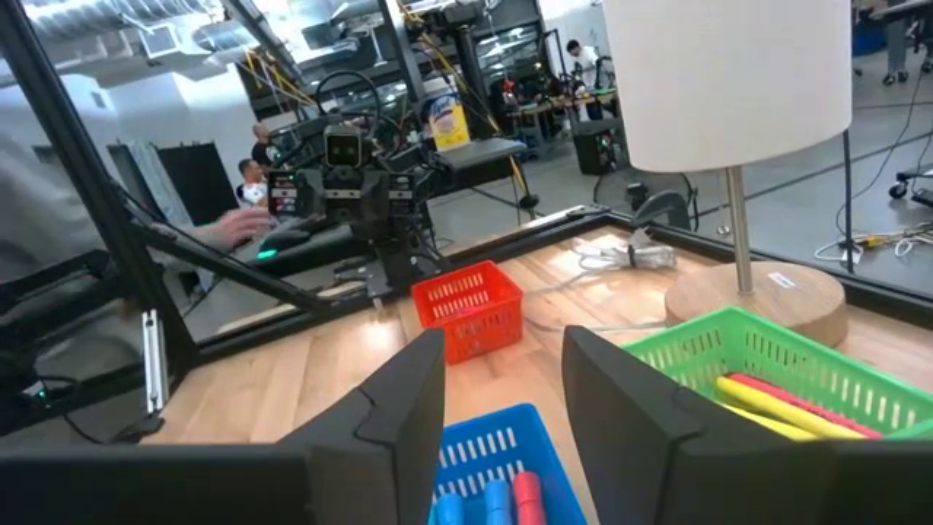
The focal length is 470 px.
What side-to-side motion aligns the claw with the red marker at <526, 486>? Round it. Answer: 3 cm right.
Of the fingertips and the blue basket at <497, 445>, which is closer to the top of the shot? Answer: The fingertips.
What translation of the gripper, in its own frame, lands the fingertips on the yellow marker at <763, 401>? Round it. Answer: 19 cm right, 14 cm down, 16 cm forward.
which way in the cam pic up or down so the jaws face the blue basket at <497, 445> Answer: Down.
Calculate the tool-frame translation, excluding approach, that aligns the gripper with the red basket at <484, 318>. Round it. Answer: 1 cm right, 17 cm down.
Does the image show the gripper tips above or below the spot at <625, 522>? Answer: Above.
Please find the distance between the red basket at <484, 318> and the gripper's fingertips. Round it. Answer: 40 cm.
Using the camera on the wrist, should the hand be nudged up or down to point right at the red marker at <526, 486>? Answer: Down.
